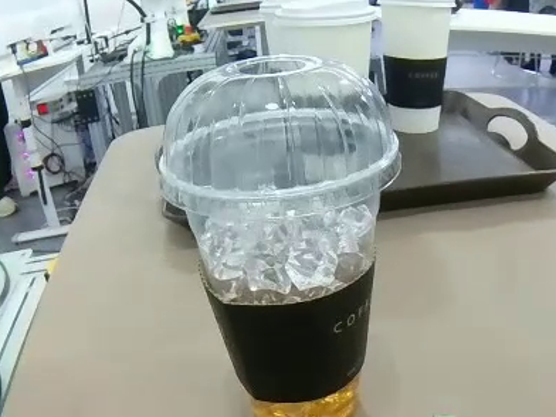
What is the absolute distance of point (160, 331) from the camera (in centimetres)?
33.2

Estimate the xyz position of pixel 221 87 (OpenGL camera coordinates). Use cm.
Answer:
(-1.9, 4.1, -17.1)

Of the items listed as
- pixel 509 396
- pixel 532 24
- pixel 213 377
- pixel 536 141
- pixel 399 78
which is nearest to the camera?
pixel 509 396

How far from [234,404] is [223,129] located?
6.55 inches

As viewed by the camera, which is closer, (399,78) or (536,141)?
(536,141)

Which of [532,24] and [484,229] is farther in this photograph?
[532,24]

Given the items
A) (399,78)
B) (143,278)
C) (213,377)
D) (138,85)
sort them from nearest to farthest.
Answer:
(213,377) < (143,278) < (399,78) < (138,85)

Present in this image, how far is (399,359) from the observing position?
0.285m

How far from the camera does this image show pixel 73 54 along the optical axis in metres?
2.095

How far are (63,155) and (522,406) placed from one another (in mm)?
2775

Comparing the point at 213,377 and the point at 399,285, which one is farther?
the point at 399,285

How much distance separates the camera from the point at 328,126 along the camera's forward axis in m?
0.169

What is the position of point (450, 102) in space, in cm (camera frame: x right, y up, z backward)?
(23.4, 15.1, -67.6)

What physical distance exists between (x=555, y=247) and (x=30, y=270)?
66.5 centimetres

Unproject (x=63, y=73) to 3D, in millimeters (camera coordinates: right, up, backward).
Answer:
(-1086, 698, -2394)

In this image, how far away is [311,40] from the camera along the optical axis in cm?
42.1

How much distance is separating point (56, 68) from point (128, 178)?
200.9cm

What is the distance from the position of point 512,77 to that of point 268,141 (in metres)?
4.729

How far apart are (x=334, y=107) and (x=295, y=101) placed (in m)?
0.013

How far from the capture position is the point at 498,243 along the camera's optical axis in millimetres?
385

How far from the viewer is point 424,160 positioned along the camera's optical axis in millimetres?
533

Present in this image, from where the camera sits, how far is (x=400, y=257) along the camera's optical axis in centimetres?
38.1

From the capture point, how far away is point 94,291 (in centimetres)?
38.1
